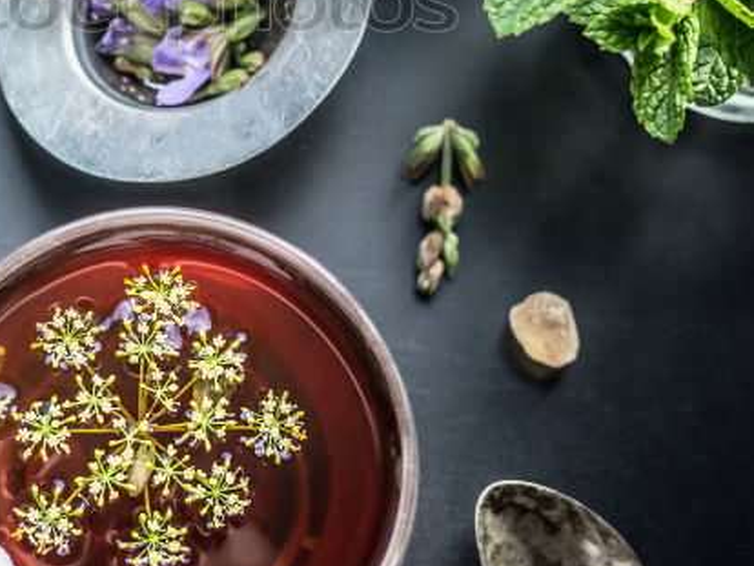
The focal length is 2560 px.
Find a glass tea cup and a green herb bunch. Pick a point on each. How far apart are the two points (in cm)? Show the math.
Glass tea cup: pixel (148, 464), depth ≈ 46.8 cm
Green herb bunch: pixel (148, 423), depth ≈ 46.8 cm
Offset in the image plane ≈ 0.8 cm
Depth offset = 46.8 - 46.8 = 0.0 cm
Total distance = sqrt(offset in the image plane^2 + depth offset^2) = sqrt(0.8^2 + 0.0^2) = 0.8 cm
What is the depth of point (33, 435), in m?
0.46
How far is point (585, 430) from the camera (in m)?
0.49
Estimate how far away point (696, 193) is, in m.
0.50
